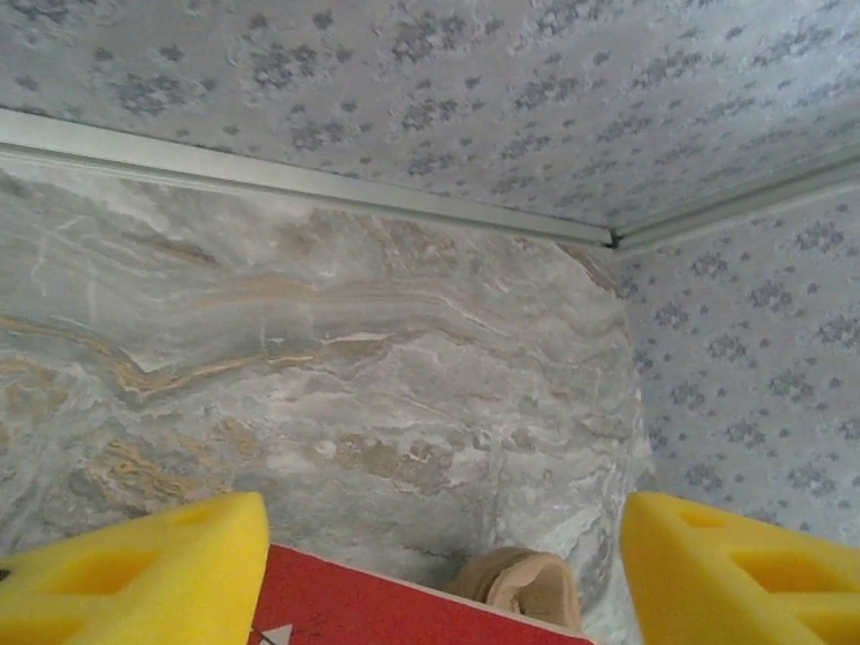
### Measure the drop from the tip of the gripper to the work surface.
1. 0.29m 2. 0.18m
1

